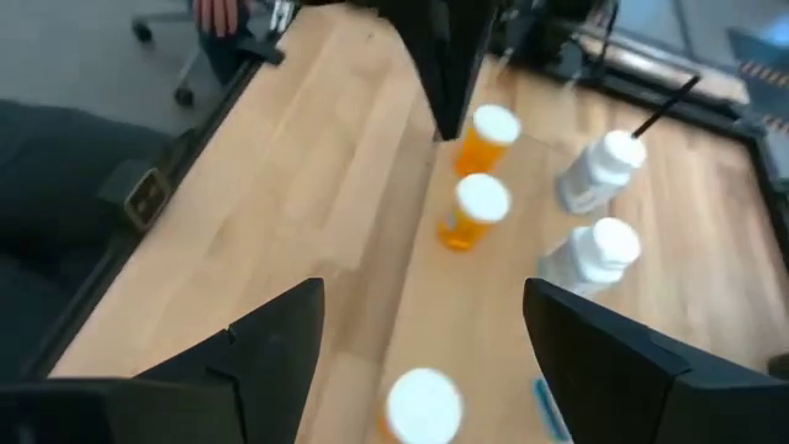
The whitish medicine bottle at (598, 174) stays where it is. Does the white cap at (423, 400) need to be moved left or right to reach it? right
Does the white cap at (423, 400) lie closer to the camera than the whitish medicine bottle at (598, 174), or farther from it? closer
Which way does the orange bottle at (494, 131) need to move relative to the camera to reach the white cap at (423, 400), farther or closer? closer
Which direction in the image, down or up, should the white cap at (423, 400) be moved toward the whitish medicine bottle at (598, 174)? up
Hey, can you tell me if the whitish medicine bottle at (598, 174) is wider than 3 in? no
